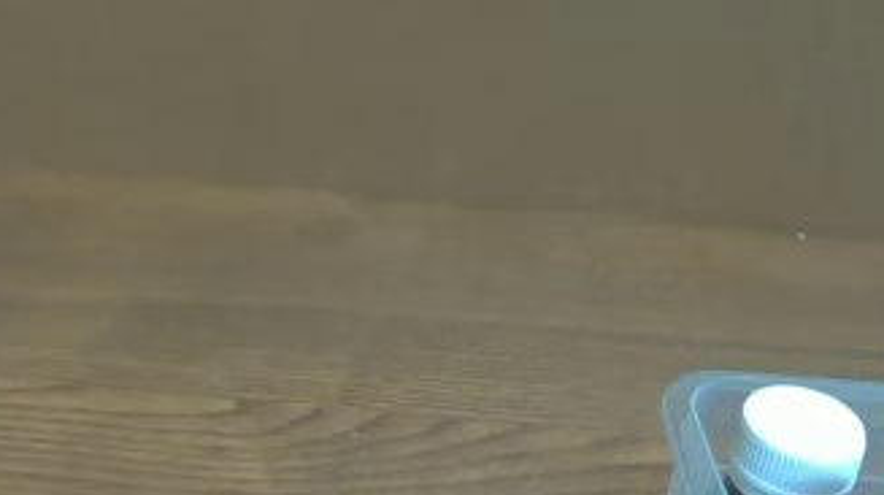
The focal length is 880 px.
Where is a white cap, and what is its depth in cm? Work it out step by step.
Position in the image: (804, 442)
Edge pixels: (739, 441), (858, 465)
Size in pixels = √((858 − 739)² + (465 − 441)²) = 121 px
Physical size ≈ 2.9 cm
Depth = focal length × physical size ÷ size in pixels = 880 × 2.9 ÷ 121 = 21.1 cm
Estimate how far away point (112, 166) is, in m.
0.61
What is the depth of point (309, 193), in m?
0.61
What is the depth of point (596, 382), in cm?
43.0
